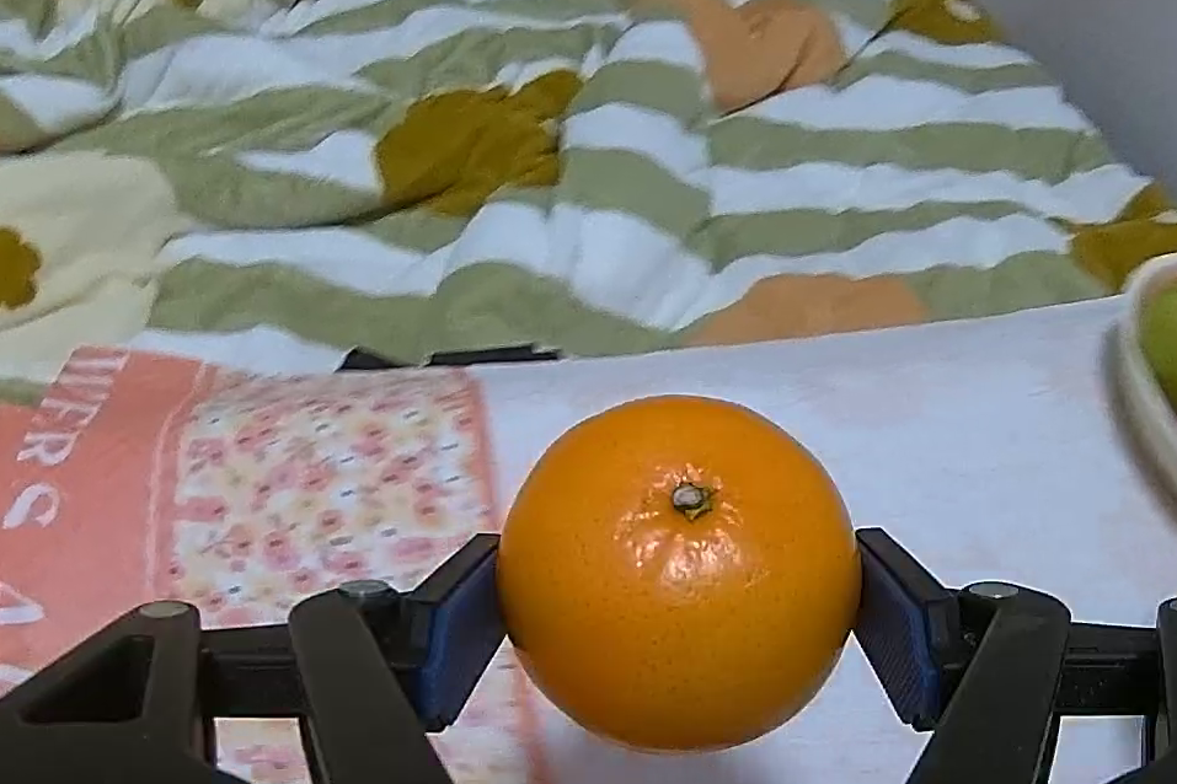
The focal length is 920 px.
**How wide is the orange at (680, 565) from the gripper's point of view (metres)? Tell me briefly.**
0.053 metres, roughly.

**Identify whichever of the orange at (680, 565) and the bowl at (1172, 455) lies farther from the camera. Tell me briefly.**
The bowl is the more distant one.

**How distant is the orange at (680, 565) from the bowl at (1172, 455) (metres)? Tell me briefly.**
~0.295 metres

